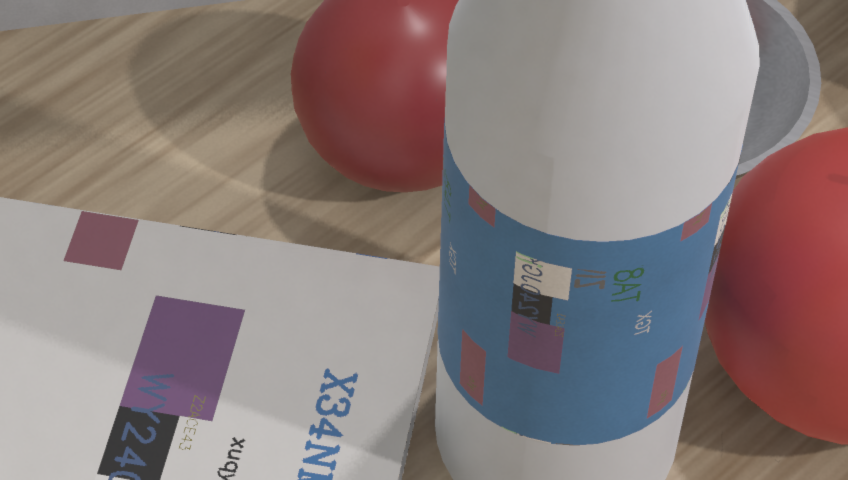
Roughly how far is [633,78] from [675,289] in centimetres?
6.5

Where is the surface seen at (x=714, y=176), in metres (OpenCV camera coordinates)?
(0.056, -0.012, 0.383)

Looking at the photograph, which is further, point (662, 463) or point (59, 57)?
point (59, 57)

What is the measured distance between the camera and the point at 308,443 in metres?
0.48

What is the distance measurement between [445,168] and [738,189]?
98 millimetres

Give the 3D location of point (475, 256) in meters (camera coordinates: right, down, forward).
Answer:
(0.010, 0.003, 0.407)

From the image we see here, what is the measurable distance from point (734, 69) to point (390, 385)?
0.502 feet

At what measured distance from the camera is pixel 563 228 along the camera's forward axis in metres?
0.38

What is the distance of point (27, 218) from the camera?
1.705ft

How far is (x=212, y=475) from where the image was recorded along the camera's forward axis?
18.66 inches

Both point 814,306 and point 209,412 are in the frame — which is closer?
point 814,306

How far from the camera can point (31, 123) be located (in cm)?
55.1

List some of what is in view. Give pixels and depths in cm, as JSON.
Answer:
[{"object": "ball", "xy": [375, 89], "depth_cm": 49.5}]

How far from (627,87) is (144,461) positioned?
0.18 meters

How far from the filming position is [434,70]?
0.49m

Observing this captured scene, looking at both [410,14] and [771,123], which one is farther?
[771,123]

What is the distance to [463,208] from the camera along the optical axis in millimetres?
401

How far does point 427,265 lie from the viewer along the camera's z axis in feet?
1.68
